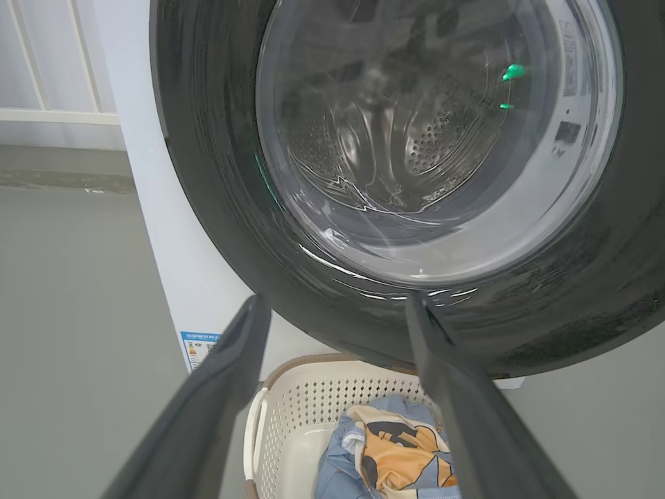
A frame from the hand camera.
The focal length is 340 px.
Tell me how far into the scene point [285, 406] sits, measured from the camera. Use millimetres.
Roughly 498 millimetres.
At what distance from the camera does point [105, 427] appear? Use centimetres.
Roughly 52.6 centimetres.
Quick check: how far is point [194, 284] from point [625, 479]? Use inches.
Roughly 27.7 inches.
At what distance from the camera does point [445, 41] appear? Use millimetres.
Roughly 342 millimetres.
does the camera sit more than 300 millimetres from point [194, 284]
Yes.
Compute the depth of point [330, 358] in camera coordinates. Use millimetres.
Roughly 499 millimetres.
